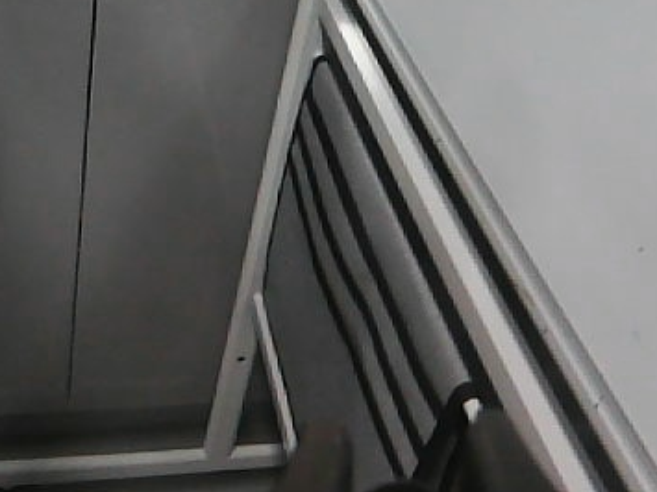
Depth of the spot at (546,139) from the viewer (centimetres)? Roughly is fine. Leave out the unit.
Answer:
43
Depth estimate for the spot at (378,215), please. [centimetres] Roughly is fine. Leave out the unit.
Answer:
64
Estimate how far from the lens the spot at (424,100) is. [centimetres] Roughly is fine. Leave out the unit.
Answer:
57
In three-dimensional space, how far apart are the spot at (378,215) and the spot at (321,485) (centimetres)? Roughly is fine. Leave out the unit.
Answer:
55
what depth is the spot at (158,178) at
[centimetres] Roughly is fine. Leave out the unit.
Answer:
96
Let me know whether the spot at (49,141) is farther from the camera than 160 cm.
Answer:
No
